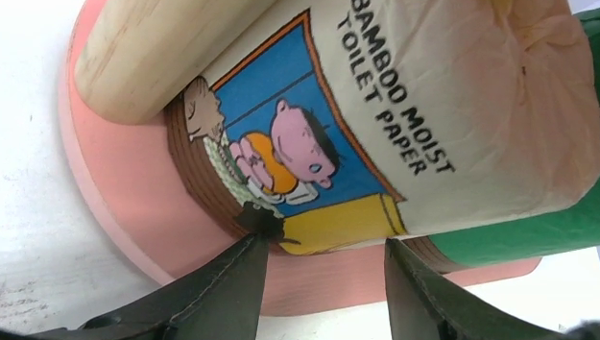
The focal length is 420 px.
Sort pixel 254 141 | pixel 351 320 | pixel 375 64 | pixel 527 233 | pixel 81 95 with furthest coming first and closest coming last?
pixel 351 320 > pixel 527 233 > pixel 81 95 > pixel 254 141 > pixel 375 64

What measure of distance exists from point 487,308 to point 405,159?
0.04 metres

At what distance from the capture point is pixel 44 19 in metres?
0.18

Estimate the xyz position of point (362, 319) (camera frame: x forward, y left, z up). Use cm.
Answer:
(23.2, -3.6, -8.6)

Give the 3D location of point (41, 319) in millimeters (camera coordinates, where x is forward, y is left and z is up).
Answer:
(146, 88, -51)

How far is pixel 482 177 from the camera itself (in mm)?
86

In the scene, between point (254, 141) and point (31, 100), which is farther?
point (31, 100)

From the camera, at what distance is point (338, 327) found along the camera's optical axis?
0.22 m

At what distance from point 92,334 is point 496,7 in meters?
0.09

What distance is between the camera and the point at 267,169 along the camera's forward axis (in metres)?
0.12

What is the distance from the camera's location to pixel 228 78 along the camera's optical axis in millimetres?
117

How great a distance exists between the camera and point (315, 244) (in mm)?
140

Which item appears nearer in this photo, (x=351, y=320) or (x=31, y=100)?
(x=31, y=100)

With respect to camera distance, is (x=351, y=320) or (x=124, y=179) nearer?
(x=124, y=179)

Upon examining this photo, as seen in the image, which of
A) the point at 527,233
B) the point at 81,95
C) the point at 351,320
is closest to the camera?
the point at 81,95

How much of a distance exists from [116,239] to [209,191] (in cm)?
3.7

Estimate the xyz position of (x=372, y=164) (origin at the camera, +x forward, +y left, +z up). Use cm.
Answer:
(9.9, -1.7, 0.1)

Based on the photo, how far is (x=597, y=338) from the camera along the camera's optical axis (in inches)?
1.17

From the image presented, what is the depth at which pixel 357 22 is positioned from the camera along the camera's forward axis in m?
0.09

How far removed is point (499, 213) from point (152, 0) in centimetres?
9.5

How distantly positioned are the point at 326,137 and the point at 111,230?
3.53 inches

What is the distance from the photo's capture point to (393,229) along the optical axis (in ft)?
0.38

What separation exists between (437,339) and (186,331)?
44 mm
